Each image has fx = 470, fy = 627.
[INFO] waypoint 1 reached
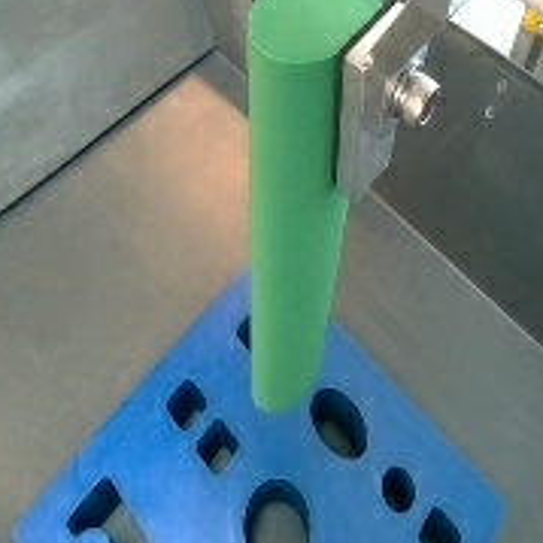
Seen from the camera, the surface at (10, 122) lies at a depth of 46.5cm.
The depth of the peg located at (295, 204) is 13.6cm.
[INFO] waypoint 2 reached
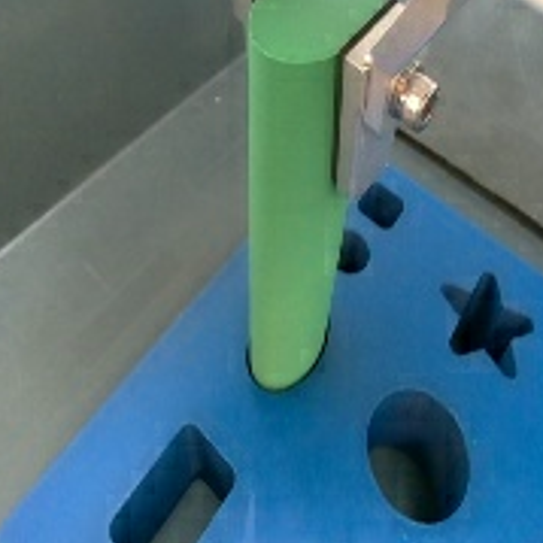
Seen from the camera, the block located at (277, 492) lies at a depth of 19.0cm.
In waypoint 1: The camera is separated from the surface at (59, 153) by 49.5cm.
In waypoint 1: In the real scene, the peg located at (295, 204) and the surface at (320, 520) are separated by 22.5cm, point to point.
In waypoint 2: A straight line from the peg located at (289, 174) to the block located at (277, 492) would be 10.4cm long.
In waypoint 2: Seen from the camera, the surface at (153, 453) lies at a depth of 19.6cm.
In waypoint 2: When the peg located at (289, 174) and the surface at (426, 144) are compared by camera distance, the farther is the surface at (426, 144).
